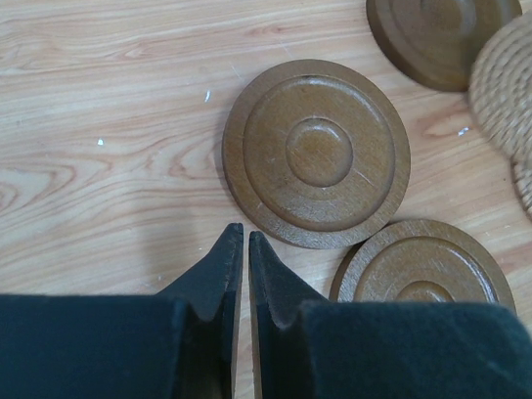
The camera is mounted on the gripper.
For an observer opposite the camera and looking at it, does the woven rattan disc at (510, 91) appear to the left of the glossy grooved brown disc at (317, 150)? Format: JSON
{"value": "yes"}
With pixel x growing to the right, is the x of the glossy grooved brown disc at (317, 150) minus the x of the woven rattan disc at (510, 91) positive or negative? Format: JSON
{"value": "negative"}
